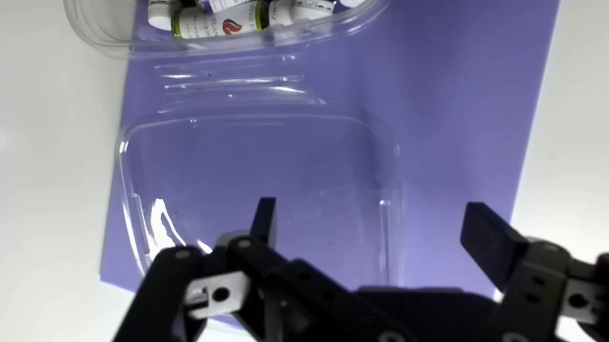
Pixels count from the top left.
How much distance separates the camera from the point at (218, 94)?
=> The camera is 9.3 in from the point at (218, 94).
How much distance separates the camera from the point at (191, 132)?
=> The camera is 9.6 in from the point at (191, 132).
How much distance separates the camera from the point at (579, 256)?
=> The camera is 7.2 in from the point at (579, 256).
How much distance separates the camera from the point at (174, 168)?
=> The camera is 9.8 in from the point at (174, 168).
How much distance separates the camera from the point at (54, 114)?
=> The camera is 11.0 in from the point at (54, 114).
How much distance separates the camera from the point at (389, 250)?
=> The camera is 8.2 in from the point at (389, 250).
